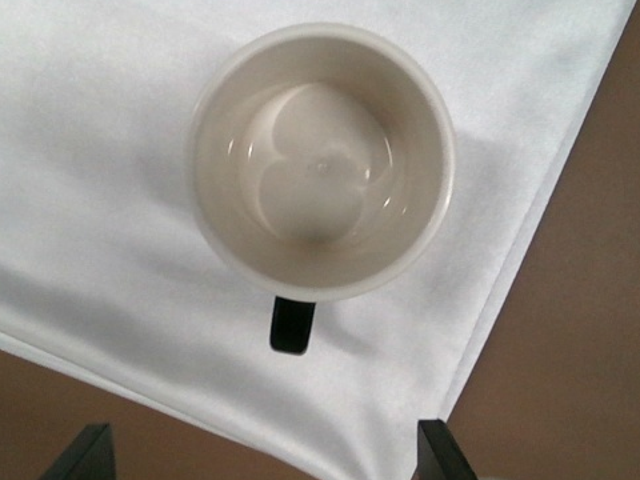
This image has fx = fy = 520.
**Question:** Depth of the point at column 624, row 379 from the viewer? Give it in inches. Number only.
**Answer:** 10.8

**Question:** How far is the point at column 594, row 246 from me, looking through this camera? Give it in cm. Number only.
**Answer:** 26.6

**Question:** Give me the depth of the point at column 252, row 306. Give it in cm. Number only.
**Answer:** 26.3

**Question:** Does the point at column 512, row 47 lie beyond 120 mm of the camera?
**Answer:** Yes.

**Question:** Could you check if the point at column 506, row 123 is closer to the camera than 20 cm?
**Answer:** No.

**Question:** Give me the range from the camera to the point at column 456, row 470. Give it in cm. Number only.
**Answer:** 12.0

